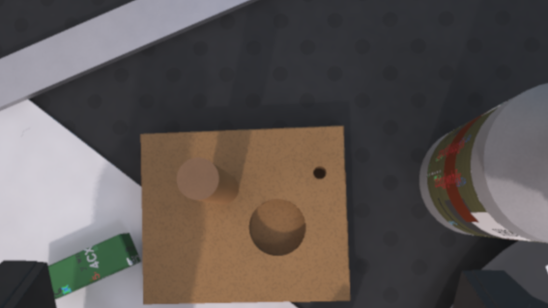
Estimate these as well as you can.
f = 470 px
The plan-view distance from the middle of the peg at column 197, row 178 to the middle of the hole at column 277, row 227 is 3.4 centimeters.
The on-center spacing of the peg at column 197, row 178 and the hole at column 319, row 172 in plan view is 5.0 centimeters.
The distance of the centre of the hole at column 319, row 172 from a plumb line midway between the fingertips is 5.0 centimeters.
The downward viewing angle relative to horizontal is 82 degrees.
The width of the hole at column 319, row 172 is 0.7 centimeters.
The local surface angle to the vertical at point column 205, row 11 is 90 degrees.
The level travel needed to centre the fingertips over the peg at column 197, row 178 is 4.5 centimeters.
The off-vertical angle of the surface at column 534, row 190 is 32 degrees.
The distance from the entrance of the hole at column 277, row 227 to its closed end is 1.2 centimeters.
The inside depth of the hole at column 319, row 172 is 1.1 centimeters.
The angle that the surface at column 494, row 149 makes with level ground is 58 degrees.
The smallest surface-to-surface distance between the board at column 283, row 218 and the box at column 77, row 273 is 0.4 centimeters.
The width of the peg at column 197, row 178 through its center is 1.6 centimeters.
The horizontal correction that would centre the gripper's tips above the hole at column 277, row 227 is 1.6 centimeters.
